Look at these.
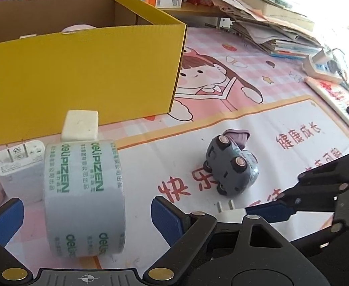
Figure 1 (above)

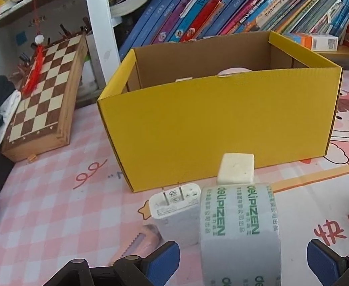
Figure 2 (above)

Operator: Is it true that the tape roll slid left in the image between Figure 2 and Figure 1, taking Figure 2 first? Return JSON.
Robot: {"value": "yes"}
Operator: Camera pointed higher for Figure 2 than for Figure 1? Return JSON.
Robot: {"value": "yes"}
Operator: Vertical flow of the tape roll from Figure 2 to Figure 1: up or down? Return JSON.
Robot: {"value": "up"}
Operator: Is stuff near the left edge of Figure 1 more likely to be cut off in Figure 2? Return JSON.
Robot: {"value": "no"}
